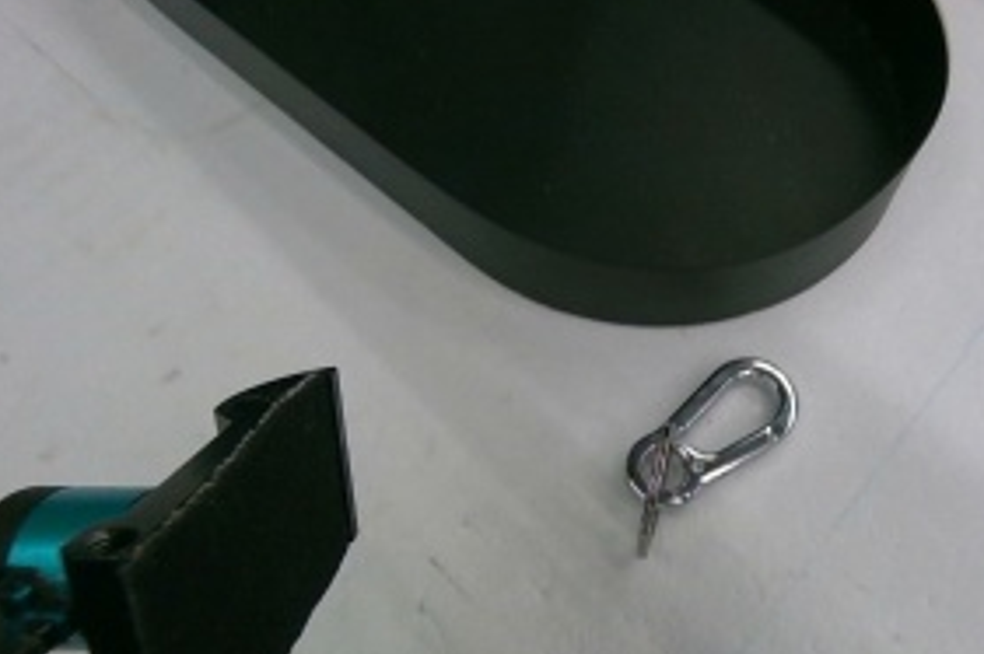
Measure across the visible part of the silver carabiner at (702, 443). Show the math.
Physical size: about 4.7 cm
Edge pixels: (639, 496), (785, 375)
Apparent size = sqrt((785 - 639)^2 + (496 - 375)^2) = 190 px
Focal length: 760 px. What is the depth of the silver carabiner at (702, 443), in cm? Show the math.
Depth = focal length * physical size / apparent size = 760 * 4.7 / 190 = 18.8 cm
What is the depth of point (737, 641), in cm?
16.6
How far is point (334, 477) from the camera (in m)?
0.095
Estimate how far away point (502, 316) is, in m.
0.198
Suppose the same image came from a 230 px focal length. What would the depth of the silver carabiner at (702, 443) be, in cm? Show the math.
Depth = focal length * physical size / apparent size = 230 * 4.7 / 190 = 5.7 cm
